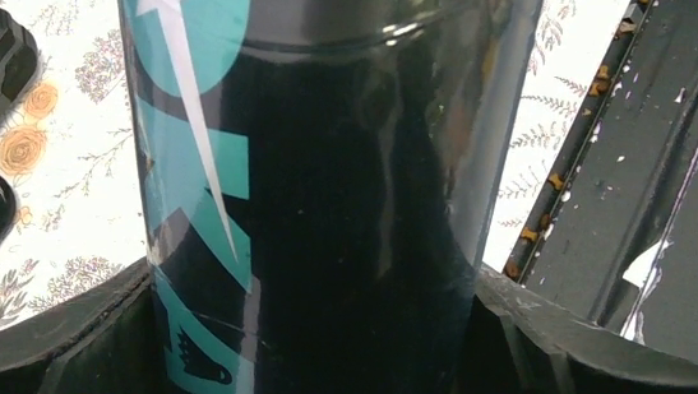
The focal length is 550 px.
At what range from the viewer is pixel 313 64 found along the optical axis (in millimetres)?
67

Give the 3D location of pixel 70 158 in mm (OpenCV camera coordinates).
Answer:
(-199, -27, 381)

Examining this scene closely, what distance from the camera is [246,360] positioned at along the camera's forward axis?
0.090 m

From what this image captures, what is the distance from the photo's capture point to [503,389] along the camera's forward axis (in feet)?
0.300

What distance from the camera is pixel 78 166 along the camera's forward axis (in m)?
0.379

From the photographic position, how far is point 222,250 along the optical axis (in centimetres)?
8.2

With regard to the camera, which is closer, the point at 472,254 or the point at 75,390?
the point at 75,390

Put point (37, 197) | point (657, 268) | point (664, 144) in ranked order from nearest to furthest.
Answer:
point (657, 268) → point (664, 144) → point (37, 197)

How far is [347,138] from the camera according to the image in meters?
0.071

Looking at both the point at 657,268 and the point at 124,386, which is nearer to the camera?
the point at 124,386

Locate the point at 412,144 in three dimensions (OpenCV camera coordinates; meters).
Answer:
(0.008, -0.007, 0.074)

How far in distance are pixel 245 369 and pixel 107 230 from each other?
30.8cm

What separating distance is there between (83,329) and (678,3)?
42.5cm

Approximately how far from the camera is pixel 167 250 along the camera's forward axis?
0.294 ft

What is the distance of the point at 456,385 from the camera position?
0.392ft

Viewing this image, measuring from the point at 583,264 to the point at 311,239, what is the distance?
29.3 centimetres

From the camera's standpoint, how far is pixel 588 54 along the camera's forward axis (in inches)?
14.70

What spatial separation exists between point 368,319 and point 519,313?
0.027 m

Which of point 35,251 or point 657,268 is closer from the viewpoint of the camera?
point 657,268

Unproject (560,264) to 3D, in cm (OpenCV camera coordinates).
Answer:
(12.5, 4.0, 33.2)

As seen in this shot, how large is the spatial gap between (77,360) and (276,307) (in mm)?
28

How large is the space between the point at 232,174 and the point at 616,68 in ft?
1.185

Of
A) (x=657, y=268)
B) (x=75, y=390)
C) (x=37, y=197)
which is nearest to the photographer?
(x=75, y=390)
